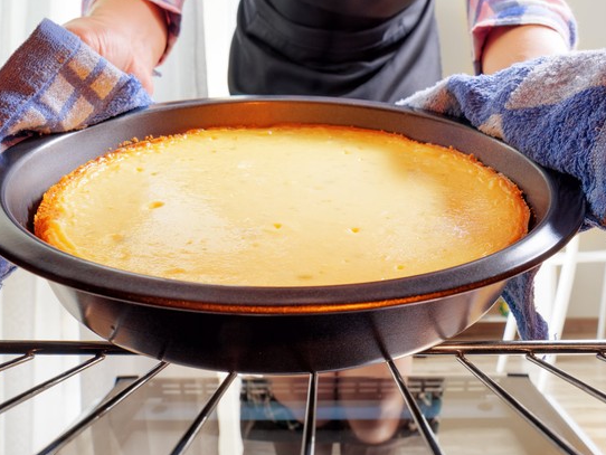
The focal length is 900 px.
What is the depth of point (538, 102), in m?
0.465
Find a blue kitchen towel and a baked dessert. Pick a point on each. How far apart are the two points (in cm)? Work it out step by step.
Blue kitchen towel: at (581, 126), depth ≈ 43.0 cm
Baked dessert: at (284, 206), depth ≈ 45.1 cm
Gap in the image plane ≈ 14.8 cm
Depth gap = 45.1 - 43.0 = 2.1 cm
Distance = √(gap in the image plane² + depth gap²) = √(14.8² + 2.1²) = 14.9 cm
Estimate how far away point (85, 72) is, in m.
0.501
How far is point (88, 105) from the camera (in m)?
0.508
